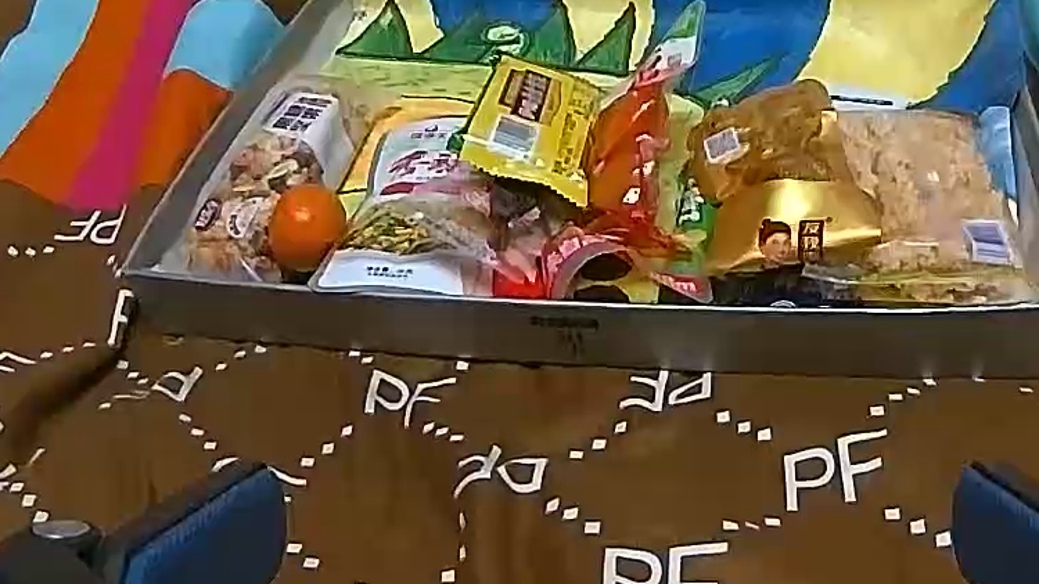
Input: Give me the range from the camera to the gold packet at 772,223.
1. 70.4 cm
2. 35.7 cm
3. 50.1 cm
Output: 2
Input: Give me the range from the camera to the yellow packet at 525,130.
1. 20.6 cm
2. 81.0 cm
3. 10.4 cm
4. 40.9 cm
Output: 4
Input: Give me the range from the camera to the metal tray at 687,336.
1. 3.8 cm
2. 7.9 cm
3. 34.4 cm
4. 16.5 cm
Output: 3
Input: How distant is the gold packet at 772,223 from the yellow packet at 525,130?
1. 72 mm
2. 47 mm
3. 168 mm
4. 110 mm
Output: 4
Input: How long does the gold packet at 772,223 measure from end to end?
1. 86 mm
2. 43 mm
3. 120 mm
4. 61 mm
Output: 4
